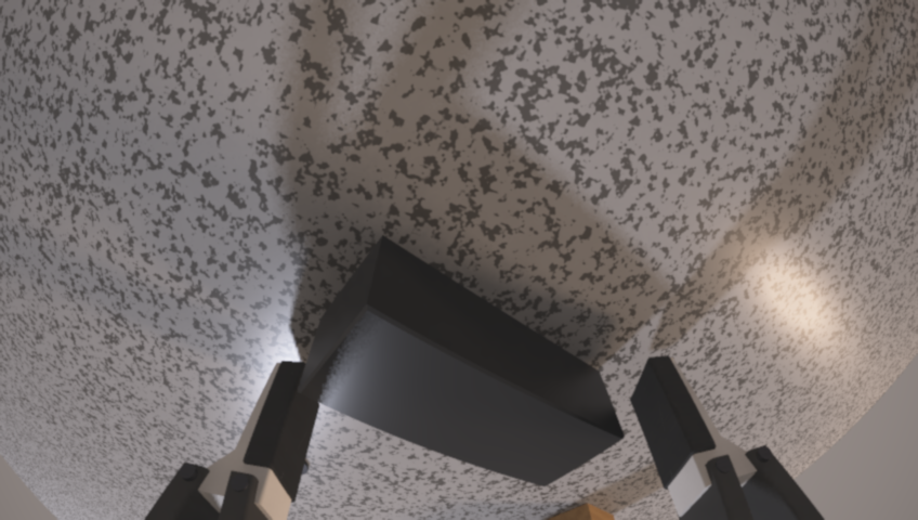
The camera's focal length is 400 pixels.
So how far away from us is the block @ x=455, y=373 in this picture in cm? 8.5 centimetres
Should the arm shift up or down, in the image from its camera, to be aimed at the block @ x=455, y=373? Up
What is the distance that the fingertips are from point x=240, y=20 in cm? 11.7 centimetres
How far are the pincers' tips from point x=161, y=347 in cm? 11.5 centimetres
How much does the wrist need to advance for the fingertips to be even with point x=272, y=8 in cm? 0.7 centimetres
